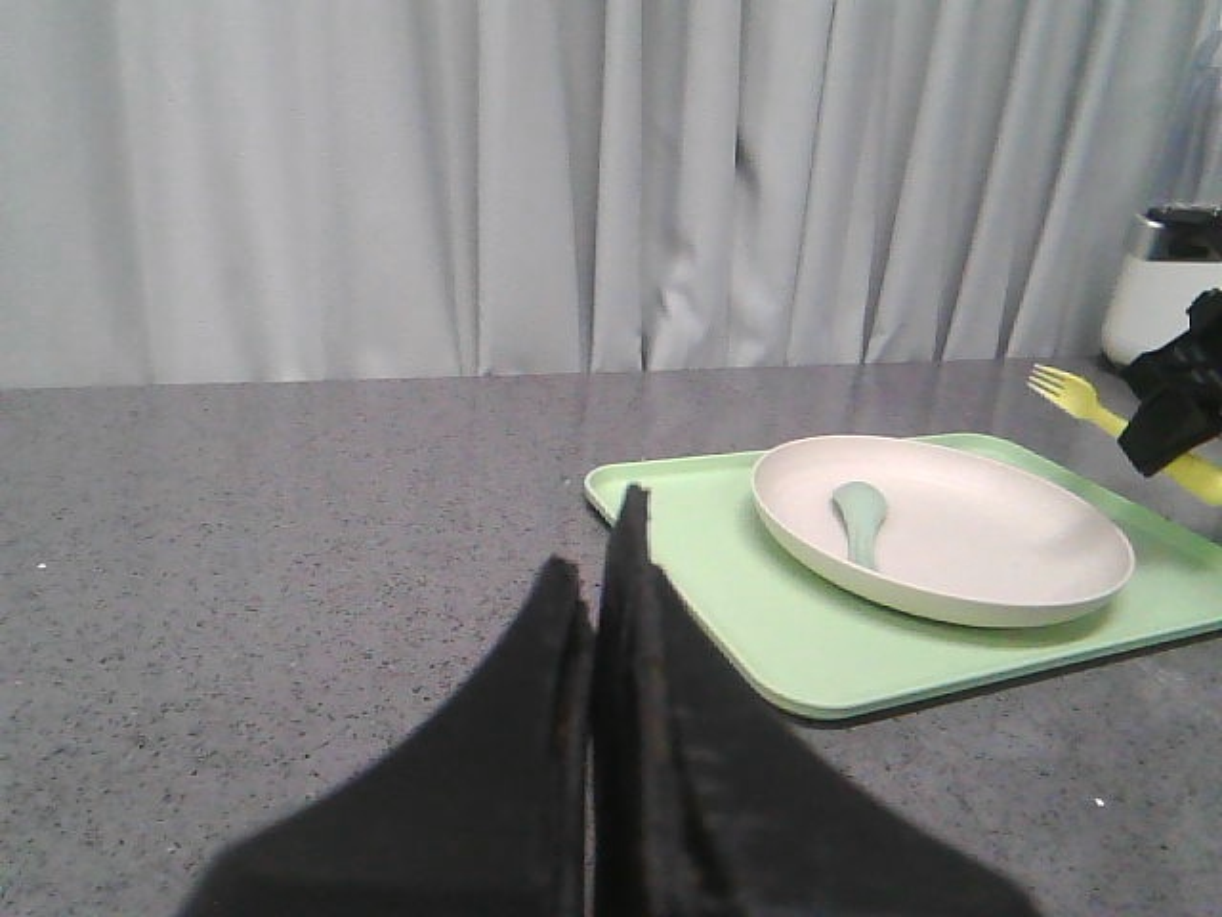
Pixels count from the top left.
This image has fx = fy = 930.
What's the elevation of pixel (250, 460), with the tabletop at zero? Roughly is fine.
0 inches
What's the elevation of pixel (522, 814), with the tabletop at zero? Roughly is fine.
9 inches
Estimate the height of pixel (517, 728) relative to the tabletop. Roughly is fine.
9 inches
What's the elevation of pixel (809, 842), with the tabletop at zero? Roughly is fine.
9 inches
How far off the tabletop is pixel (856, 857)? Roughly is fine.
9 inches
